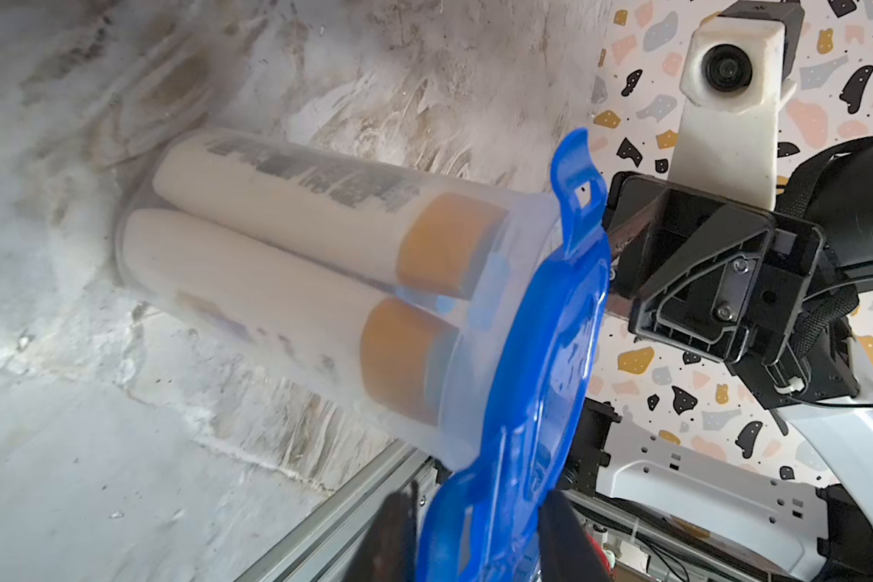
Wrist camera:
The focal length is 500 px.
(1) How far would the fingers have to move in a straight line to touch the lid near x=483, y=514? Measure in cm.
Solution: roughly 0.2cm
